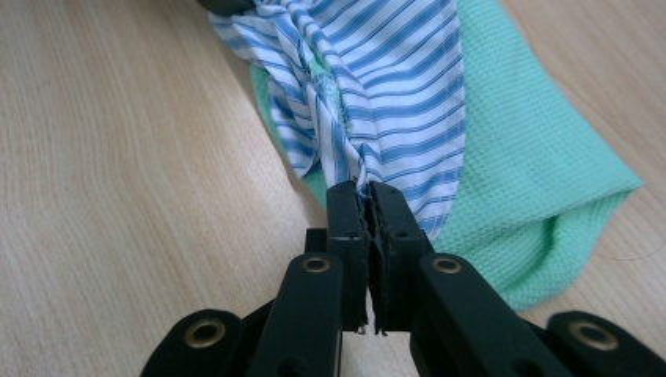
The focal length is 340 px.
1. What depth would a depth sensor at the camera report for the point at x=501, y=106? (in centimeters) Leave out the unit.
13.6
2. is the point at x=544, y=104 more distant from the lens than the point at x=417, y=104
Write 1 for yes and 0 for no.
1
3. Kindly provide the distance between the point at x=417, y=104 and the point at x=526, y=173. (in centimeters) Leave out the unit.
5.3
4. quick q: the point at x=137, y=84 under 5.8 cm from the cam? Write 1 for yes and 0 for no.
0
